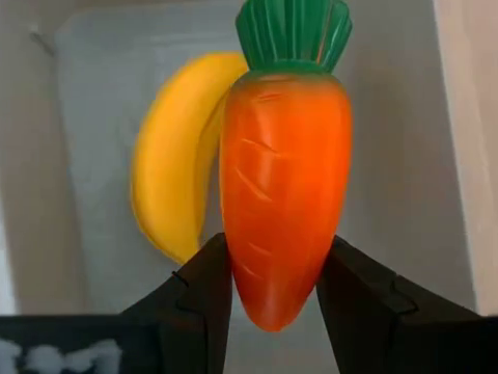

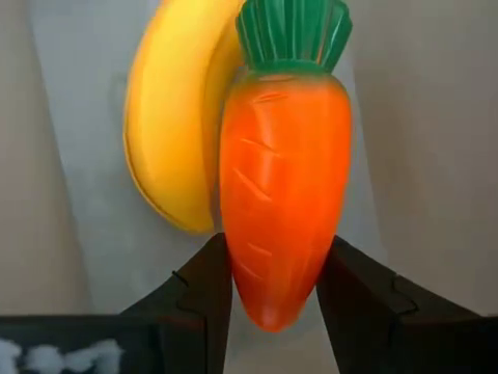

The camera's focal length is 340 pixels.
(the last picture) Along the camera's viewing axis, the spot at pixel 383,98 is 16.3 cm out.
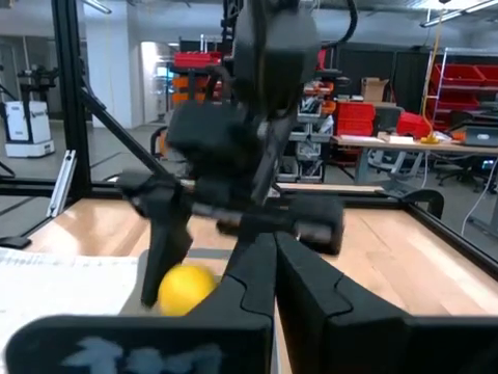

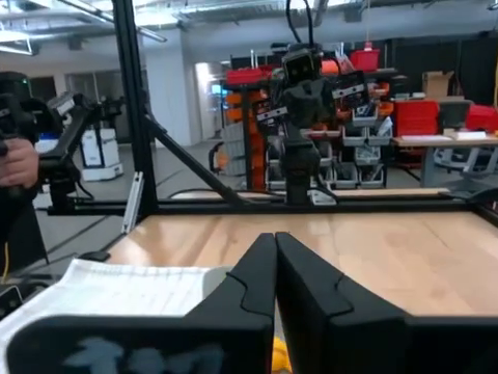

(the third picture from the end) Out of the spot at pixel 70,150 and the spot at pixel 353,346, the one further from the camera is the spot at pixel 70,150.
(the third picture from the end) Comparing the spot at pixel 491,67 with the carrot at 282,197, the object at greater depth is the spot at pixel 491,67.
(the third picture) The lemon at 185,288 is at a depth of 22.7 cm.
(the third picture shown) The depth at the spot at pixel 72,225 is 58.0 cm.
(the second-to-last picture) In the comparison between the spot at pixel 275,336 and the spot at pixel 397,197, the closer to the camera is the spot at pixel 275,336.
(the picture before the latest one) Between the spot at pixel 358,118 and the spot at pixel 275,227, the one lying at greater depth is the spot at pixel 358,118.
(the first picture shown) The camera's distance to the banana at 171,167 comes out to 14.3 cm.
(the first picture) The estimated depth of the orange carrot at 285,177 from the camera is 8.0 cm.
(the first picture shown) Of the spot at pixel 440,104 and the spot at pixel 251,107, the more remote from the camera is the spot at pixel 440,104.
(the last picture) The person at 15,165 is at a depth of 50.0 cm.
